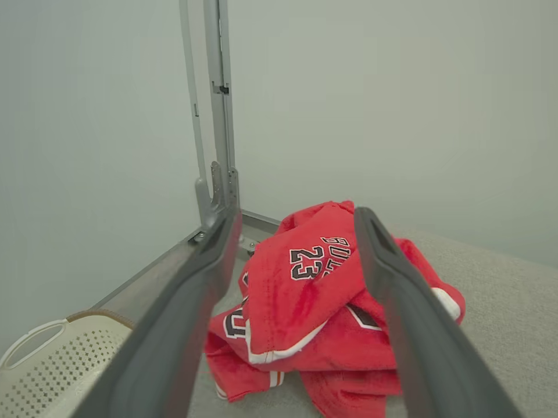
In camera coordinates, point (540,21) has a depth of forty-six centimetres.
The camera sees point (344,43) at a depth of sixty-three centimetres.
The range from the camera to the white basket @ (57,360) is fifty-three centimetres.
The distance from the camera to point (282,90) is seventy-six centimetres.
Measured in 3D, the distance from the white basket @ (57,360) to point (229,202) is sixty-two centimetres.
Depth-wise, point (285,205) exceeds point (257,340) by seventy-three centimetres.
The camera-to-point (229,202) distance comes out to one hundred one centimetres.
